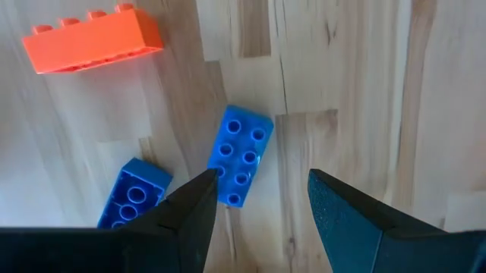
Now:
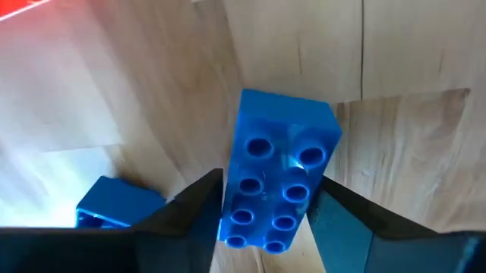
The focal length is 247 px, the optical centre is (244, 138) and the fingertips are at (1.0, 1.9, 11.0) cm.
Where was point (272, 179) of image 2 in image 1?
[237, 148]
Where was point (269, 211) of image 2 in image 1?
[234, 170]
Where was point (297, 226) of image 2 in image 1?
[249, 182]
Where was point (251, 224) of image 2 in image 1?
[222, 178]
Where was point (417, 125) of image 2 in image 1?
[317, 129]
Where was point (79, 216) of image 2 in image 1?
[120, 176]
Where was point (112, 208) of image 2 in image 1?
[141, 173]
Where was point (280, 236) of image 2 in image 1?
[238, 190]
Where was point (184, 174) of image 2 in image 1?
[186, 159]
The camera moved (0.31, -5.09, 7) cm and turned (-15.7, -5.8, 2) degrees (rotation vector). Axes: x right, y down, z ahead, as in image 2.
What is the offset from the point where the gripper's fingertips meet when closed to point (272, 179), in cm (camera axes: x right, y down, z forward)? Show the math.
Same point in image 1: (237, 148)
Lens distortion: small
Without the rotation = (237, 148) rotated by (15.7, 5.8, -2) degrees = (261, 79)
Disparity in y = 79 - 179 = -100 px
Pixels from centre = 79 - 138 = -59 px
Depth = (focal length * move down - pixels from centre * move ahead) / disparity = (247 * (-5.09) - (-59) * 7) / (-100) = (-1257.23 - (-413)) / (-100) = -844.23 / (-100) = 8.4 cm
Right of the camera = (x - centre x) * depth / focal length = (272 - 244) * 8.4 / 247 = 1.0 cm
Down from the camera = (y - centre y) * depth / focal length = (179 - 138) * 8.4 / 247 = 1.4 cm
Offset = (right, down, depth) - fingertips = (1.0, 1.4, 8.4) - (1.0, 1.9, 11.0) = (0.0, -0.5, -2.6) cm
Between the fingers? maybe
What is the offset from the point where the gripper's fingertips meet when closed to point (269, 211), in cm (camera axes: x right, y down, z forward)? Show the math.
Same point in image 1: (234, 170)
Lens distortion: small
Without the rotation = (234, 170) rotated by (15.7, 5.8, -2) degrees = (259, 102)
Disparity in y = 102 - 211 = -109 px
Pixels from centre = 102 - 138 = -36 px
Depth = (focal length * move down - pixels from centre * move ahead) / disparity = (247 * (-5.09) - (-36) * 7) / (-109) = (-1257.23 - (-252)) / (-109) = -1005.23 / (-109) = 9.2 cm
Right of the camera = (x - centre x) * depth / focal length = (269 - 244) * 9.2 / 247 = 0.9 cm
Down from the camera = (y - centre y) * depth / focal length = (211 - 138) * 9.2 / 247 = 2.7 cm
Offset = (right, down, depth) - fingertips = (0.9, 2.7, 9.2) - (1.0, 1.9, 11.0) = (-0.1, 0.8, -1.8) cm
Between the fingers? yes
